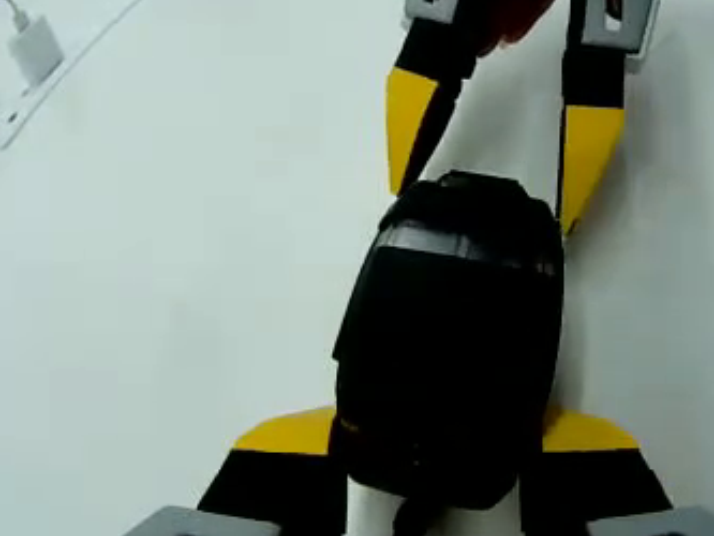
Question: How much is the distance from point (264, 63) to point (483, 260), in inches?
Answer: 9.5in or so.

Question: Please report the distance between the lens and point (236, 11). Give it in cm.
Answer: Close to 30.9cm.

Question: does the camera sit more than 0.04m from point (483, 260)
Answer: Yes

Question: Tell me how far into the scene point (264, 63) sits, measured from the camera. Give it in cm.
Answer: Roughly 26.5cm.

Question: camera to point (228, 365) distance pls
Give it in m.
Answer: About 0.175m.

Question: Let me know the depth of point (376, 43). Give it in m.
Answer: I'd say 0.258m.

